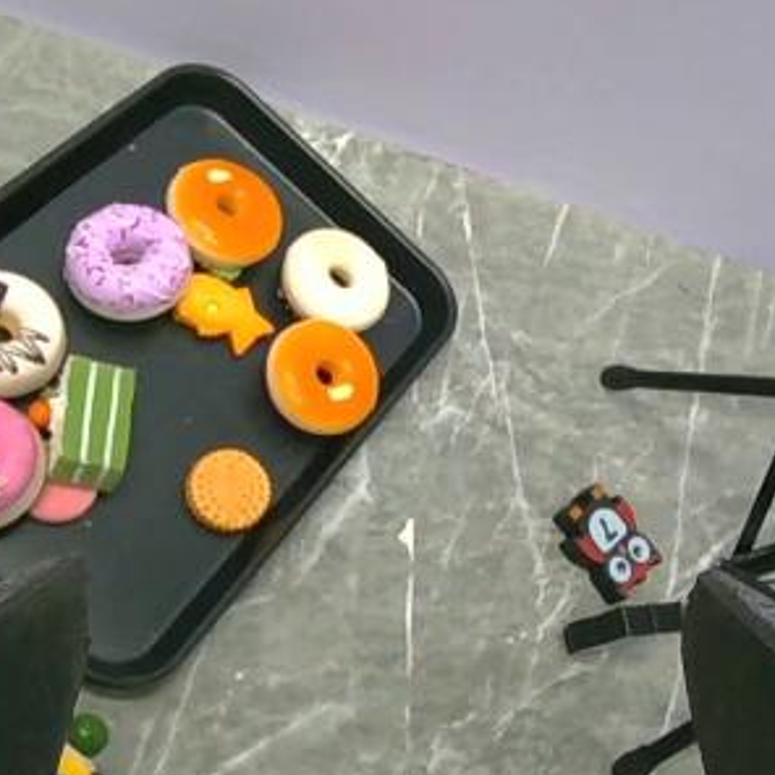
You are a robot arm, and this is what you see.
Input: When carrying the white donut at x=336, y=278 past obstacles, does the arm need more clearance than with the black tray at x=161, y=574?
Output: no
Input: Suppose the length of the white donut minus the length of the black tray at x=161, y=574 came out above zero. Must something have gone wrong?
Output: yes
